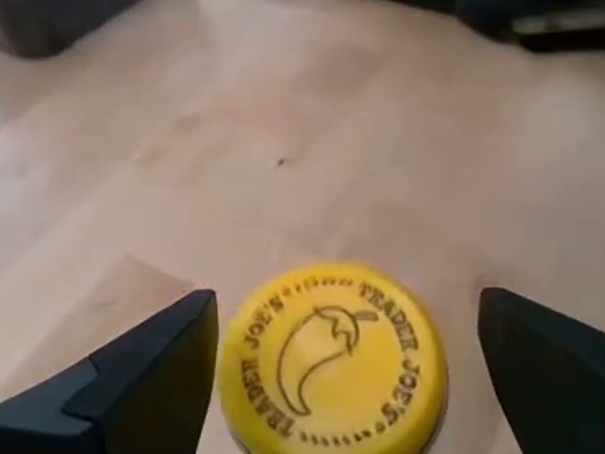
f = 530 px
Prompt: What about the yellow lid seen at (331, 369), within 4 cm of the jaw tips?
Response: yes

